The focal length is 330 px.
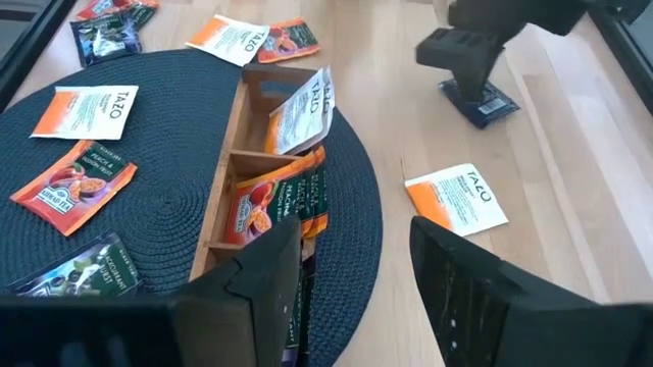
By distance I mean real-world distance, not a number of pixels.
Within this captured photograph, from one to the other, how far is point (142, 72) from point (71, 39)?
4.21 inches

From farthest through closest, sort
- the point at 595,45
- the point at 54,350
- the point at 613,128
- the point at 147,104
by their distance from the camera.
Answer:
the point at 595,45, the point at 613,128, the point at 147,104, the point at 54,350

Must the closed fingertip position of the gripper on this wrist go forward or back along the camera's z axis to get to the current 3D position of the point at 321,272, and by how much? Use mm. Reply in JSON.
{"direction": "forward", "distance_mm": 160}

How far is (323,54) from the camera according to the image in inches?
15.84

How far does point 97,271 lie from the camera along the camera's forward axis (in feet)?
0.821

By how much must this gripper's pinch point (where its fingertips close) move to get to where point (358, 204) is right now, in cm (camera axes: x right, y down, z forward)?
(1.8, 0.3, 19.3)

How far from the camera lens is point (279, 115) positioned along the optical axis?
30.6 centimetres

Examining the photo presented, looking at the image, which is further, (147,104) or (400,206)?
(147,104)

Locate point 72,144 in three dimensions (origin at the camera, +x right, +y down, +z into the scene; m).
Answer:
(-0.237, -0.034, 0.306)

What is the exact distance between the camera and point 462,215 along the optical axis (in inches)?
12.03

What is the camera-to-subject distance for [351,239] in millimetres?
285

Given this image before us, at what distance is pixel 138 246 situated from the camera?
26.8 cm

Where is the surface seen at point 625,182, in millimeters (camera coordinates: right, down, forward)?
(314, 2, 344)

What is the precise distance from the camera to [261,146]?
30.8cm

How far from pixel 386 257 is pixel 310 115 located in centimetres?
13.5

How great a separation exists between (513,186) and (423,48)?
16.3 cm

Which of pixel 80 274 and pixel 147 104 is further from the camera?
pixel 147 104

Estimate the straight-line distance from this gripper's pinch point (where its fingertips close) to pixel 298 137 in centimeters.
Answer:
17.0

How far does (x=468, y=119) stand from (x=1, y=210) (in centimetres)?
44.7

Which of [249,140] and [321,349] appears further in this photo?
[249,140]

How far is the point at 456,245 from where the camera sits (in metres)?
0.083

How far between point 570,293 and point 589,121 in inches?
16.62

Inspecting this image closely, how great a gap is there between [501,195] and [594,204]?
96 millimetres

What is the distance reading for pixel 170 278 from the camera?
258mm

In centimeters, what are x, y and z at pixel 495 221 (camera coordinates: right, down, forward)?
(15.6, 3.8, 30.6)

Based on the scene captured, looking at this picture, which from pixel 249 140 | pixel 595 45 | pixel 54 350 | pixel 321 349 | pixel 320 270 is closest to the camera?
pixel 54 350

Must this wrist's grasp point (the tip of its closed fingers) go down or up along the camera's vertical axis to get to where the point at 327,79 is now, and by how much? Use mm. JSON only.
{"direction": "up", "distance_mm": 103}
